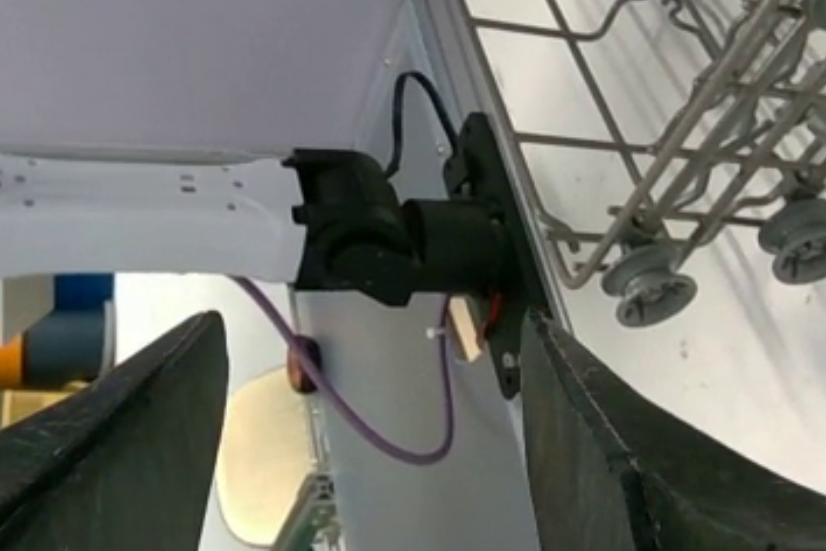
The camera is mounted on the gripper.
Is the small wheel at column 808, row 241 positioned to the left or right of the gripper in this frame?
right
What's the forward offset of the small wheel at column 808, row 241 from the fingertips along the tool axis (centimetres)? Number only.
11.3
